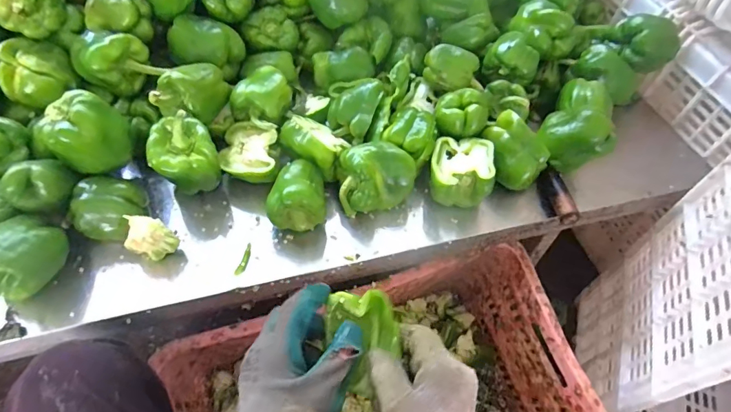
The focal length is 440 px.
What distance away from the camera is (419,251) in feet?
1.855

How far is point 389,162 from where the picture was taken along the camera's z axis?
0.547m

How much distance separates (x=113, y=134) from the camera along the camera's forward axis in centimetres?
49.8

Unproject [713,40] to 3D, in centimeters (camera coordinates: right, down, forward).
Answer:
(52.5, -24.9, 66.2)

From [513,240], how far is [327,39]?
417 mm

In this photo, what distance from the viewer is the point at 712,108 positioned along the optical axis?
0.668m

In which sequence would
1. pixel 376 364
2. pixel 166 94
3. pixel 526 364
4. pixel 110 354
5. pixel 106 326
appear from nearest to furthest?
pixel 376 364, pixel 110 354, pixel 106 326, pixel 166 94, pixel 526 364

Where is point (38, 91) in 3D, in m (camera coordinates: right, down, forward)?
(-0.399, -0.140, 0.535)

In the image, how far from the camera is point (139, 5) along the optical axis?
0.548 m

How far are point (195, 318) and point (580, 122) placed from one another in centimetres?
55.1

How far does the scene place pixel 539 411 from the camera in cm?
67.8

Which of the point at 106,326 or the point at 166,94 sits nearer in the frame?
the point at 106,326

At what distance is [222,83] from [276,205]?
181mm

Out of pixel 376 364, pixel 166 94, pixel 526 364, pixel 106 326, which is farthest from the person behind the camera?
pixel 526 364

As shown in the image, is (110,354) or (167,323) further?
(167,323)

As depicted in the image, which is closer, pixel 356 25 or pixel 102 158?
pixel 102 158

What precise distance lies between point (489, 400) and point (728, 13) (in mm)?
713

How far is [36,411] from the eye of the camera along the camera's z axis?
0.354 meters

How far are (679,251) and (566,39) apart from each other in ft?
1.146

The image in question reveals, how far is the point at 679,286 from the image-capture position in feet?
1.939

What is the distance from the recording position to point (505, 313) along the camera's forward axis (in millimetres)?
690

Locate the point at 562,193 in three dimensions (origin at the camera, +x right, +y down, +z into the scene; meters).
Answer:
(0.265, -0.017, 0.589)

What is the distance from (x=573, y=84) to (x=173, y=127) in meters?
0.571
